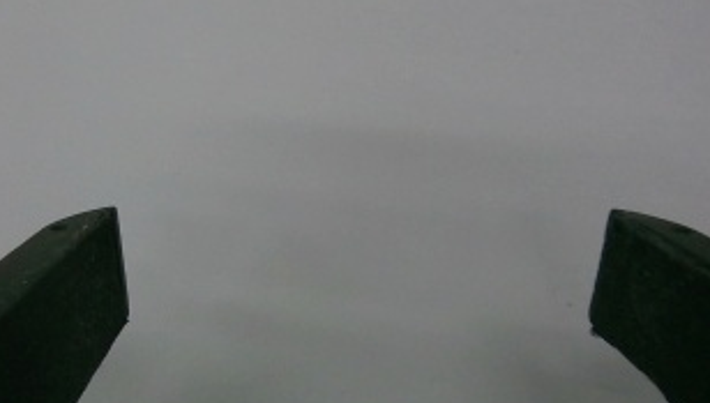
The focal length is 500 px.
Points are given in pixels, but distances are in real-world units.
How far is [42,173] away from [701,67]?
0.716 feet

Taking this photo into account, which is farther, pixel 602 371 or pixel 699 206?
pixel 699 206

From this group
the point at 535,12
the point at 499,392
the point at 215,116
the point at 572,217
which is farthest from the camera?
the point at 535,12

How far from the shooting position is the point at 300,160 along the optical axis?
0.150 metres

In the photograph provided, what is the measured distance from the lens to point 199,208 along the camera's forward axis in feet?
0.456

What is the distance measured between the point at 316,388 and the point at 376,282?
0.098 ft

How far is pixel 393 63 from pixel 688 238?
120 mm

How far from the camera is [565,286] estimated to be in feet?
0.421

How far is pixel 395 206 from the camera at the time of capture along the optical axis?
0.141 m

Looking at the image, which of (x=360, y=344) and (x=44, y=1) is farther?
(x=44, y=1)

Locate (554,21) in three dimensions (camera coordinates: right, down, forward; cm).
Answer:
(7.5, -6.8, 19.4)

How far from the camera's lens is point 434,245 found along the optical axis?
13.4cm

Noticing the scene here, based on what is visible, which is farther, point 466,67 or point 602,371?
point 466,67

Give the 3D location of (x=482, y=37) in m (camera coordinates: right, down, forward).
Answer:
(0.047, -0.060, 0.188)

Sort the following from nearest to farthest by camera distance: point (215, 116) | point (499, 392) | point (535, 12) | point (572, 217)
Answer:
point (499, 392) → point (572, 217) → point (215, 116) → point (535, 12)

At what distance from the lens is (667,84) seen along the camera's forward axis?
0.174m

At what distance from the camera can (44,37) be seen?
0.184 m

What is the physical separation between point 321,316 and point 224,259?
0.030 meters

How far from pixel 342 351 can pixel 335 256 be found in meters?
0.025

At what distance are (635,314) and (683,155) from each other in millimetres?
95

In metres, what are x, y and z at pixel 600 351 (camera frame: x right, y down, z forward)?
(0.055, 0.034, 0.119)

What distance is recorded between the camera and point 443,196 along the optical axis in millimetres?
144

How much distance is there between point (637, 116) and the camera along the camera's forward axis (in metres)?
0.165
